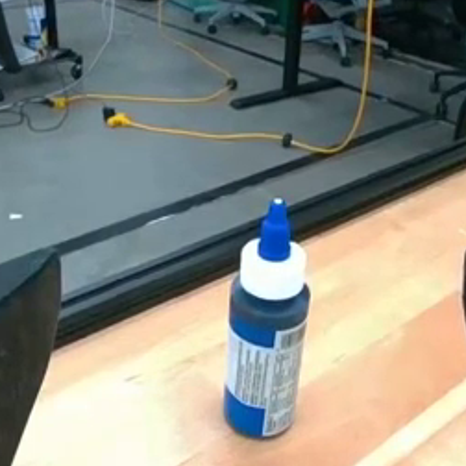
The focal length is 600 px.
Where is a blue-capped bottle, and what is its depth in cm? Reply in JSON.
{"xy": [269, 291], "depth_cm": 24.4}
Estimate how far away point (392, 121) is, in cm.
283.1
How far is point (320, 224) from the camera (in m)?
0.45
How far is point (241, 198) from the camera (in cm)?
212.7
